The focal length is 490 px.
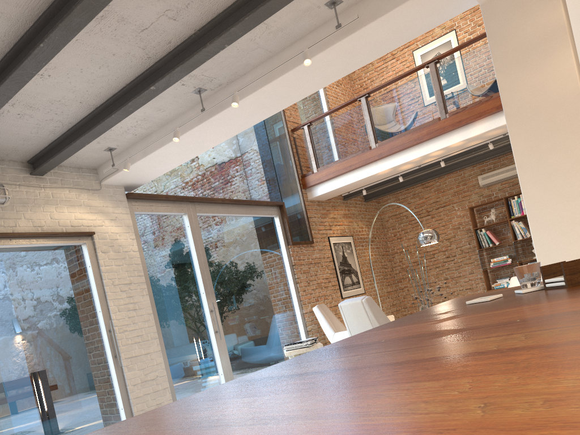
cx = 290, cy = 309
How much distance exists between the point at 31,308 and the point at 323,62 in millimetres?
3495

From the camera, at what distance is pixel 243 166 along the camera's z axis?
8526 mm

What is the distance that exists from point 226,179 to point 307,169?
1.54 meters

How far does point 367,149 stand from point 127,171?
4.17 m

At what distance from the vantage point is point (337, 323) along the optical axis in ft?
26.6

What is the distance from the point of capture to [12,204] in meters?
4.72

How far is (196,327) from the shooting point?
6395 millimetres

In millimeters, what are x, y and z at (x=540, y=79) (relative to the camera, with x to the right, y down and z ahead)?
(1597, -1473, 3154)

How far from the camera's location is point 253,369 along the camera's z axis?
23.3ft

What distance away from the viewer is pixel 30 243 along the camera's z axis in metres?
4.82

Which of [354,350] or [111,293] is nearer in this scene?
[354,350]

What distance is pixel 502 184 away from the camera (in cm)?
961

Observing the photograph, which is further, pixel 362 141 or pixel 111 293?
pixel 362 141

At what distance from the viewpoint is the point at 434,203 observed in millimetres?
10428

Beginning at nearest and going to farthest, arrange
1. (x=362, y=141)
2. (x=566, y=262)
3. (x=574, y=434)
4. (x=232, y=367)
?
(x=574, y=434) → (x=566, y=262) → (x=232, y=367) → (x=362, y=141)

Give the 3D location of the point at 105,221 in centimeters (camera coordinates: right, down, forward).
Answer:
(-205, -98, 548)

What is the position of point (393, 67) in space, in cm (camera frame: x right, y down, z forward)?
(221, -518, 1055)

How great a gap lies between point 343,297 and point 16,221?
5769 millimetres

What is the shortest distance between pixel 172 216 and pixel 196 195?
4.10 ft

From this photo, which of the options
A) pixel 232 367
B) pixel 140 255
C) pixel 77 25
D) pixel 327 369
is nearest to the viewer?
pixel 327 369

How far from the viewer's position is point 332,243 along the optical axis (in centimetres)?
923

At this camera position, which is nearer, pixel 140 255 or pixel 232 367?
pixel 140 255

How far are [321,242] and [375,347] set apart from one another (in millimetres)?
7929
